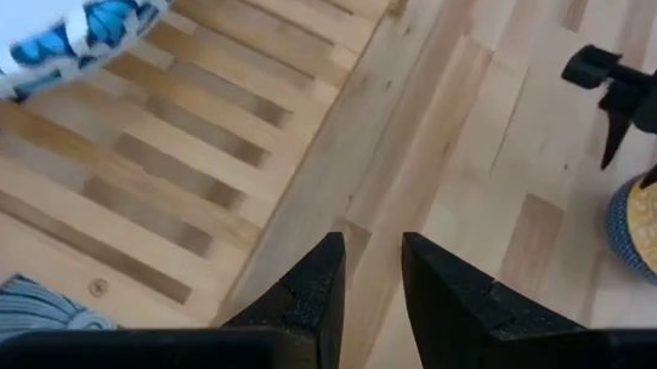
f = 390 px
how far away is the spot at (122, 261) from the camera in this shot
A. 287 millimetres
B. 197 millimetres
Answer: B.
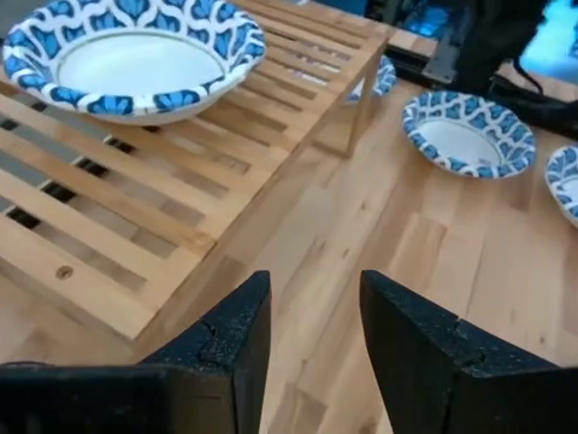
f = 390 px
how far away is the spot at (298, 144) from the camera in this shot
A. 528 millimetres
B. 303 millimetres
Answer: B.
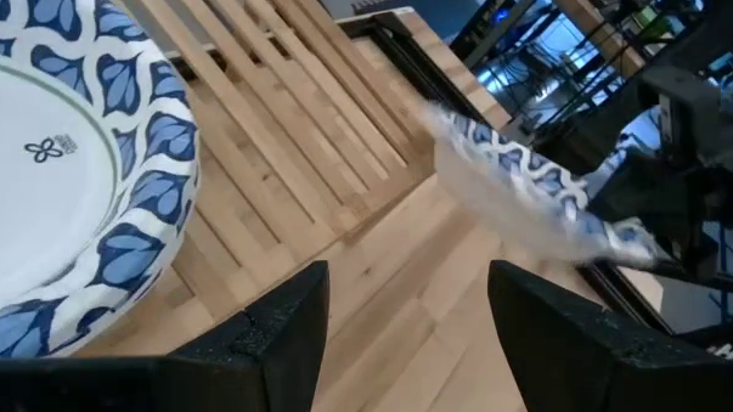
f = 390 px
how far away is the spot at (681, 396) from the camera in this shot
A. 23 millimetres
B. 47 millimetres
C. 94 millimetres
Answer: B.
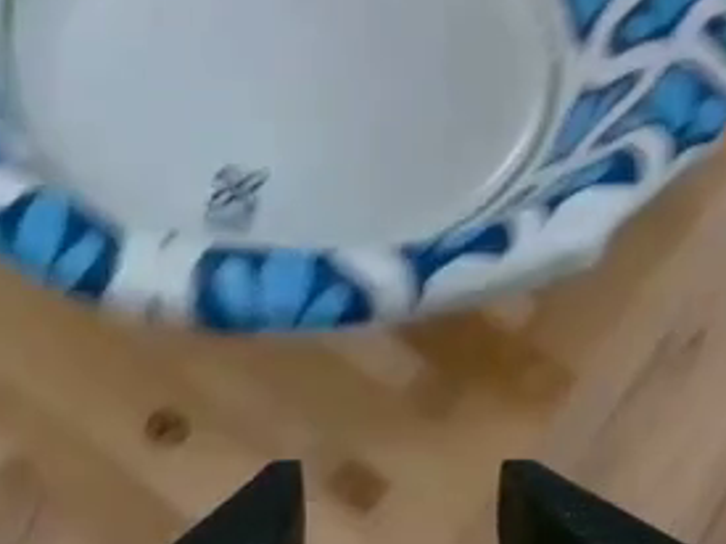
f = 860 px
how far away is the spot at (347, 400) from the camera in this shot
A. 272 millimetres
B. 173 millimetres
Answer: B.
